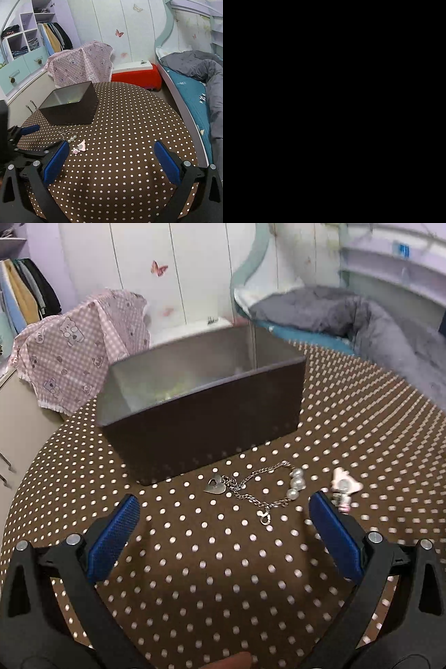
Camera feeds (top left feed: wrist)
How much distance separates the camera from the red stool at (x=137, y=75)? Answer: 1306 millimeters
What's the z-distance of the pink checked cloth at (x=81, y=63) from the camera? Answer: 908 millimeters
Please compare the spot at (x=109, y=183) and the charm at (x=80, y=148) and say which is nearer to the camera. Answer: the spot at (x=109, y=183)
